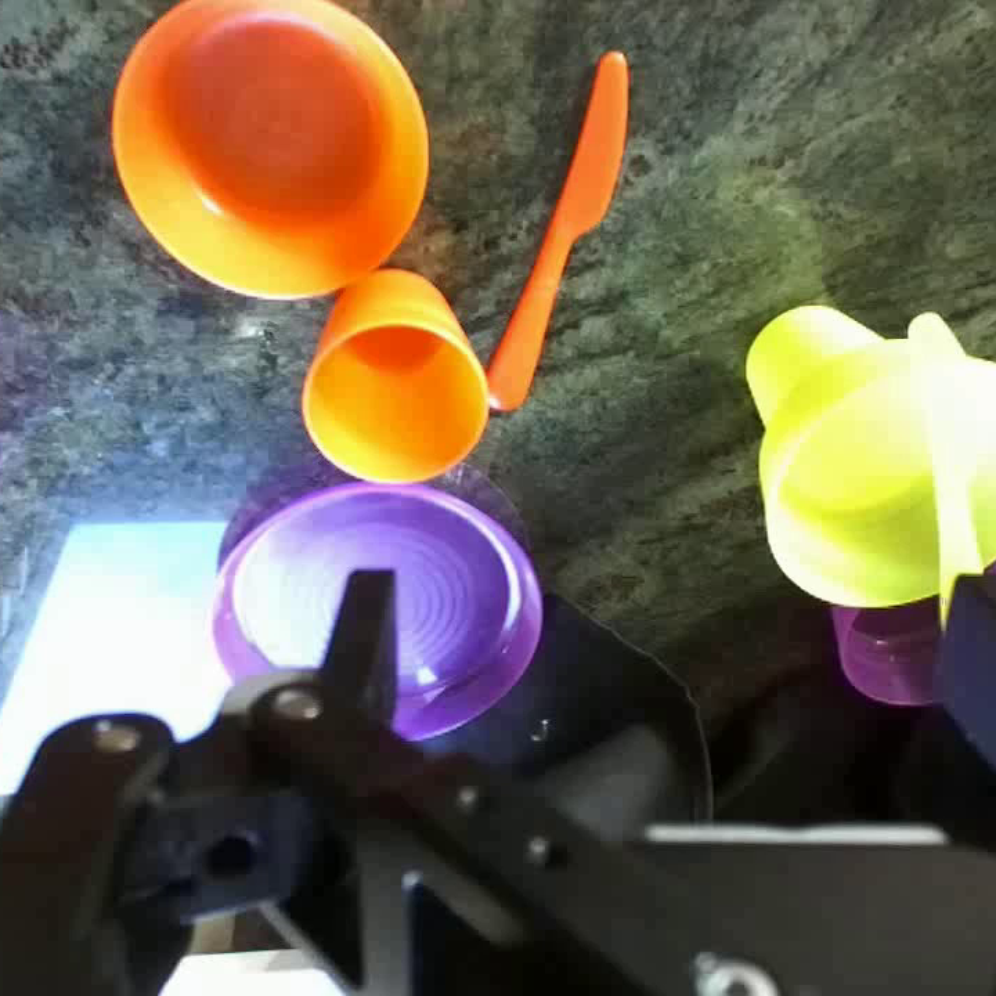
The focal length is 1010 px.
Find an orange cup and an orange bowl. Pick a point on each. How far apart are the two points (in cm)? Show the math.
Orange cup: pixel (396, 412), depth ≈ 46.5 cm
Orange bowl: pixel (267, 115), depth ≈ 42.7 cm
Gap in the image plane ≈ 13.2 cm
Depth gap = 46.5 - 42.7 = 3.8 cm
Distance = √(gap in the image plane² + depth gap²) = √(13.2² + 3.8²) = 13.7 cm
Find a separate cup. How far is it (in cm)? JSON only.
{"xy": [888, 638], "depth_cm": 59.5}
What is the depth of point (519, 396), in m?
0.51
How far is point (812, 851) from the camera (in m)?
0.09
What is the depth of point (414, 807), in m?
0.09
